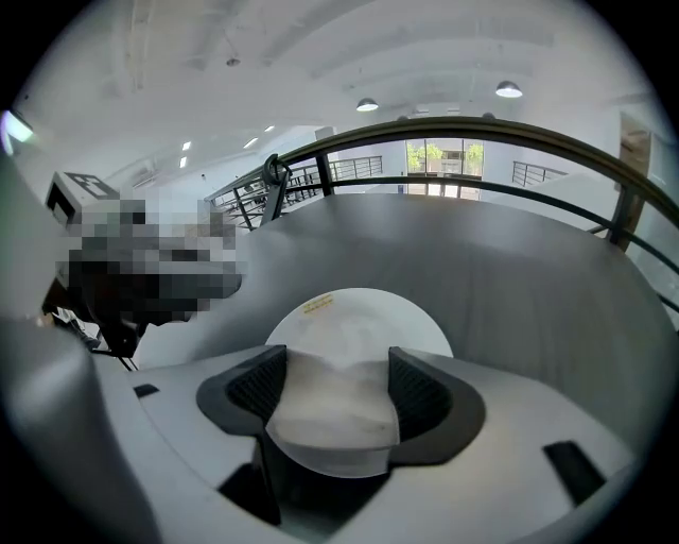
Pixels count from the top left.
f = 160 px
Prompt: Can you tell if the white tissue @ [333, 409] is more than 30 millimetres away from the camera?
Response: yes

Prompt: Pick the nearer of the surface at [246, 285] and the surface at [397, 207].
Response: the surface at [246, 285]

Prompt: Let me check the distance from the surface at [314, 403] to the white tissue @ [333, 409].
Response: around 11 millimetres

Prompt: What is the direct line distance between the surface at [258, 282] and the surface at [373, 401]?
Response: around 244 millimetres

